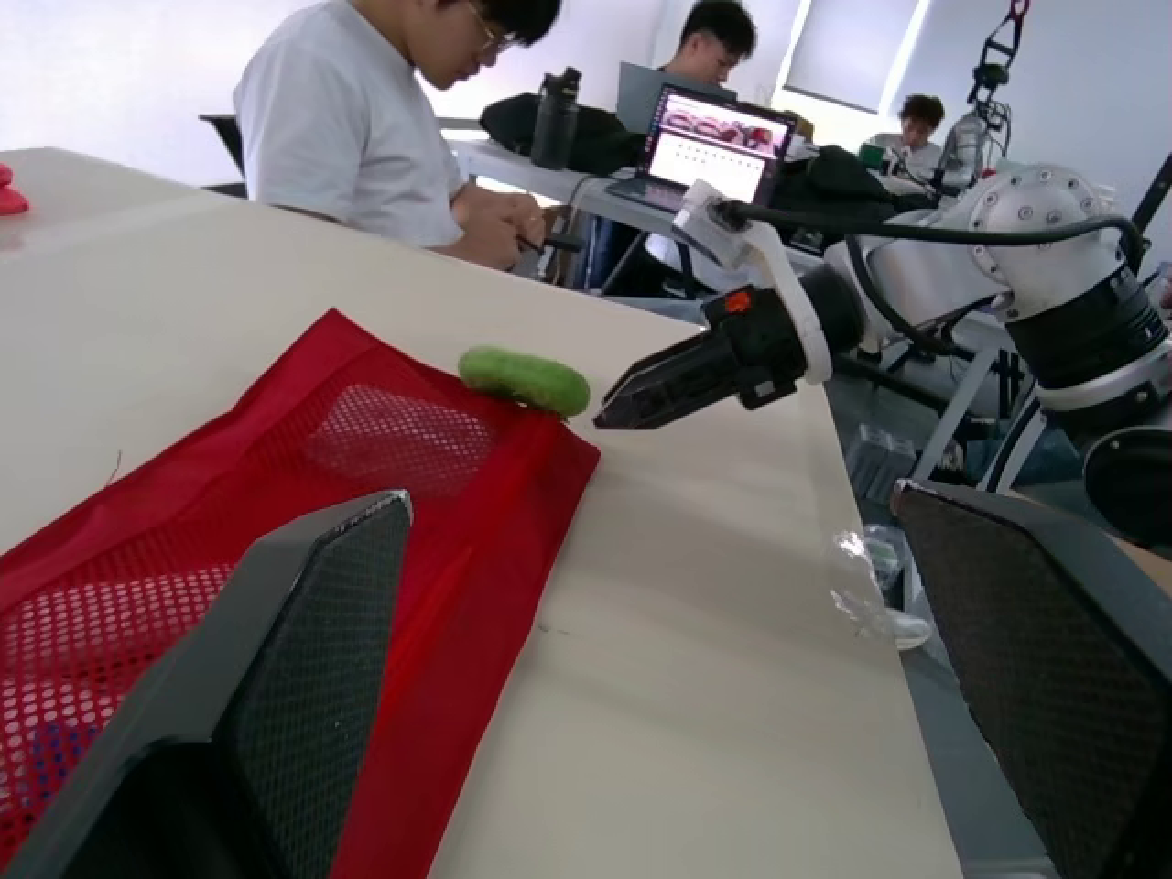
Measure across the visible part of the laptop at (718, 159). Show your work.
True span ≈ 28.6 cm
Edge pixels: (644, 141), (778, 175)
Span in pixels = √((778 − 644)² + (175 − 141)²) = 138 px
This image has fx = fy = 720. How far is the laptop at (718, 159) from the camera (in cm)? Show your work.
Depth = focal length × true span / span in pixels = 720 × 28.6 / 138 = 149.2 cm
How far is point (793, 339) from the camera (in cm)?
34.3
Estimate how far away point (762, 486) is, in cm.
43.2
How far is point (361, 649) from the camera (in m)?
0.084
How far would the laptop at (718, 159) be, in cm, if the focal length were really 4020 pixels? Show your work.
Depth = focal length × true span / span in pixels = 4020 × 28.6 / 138 = 833.1 cm
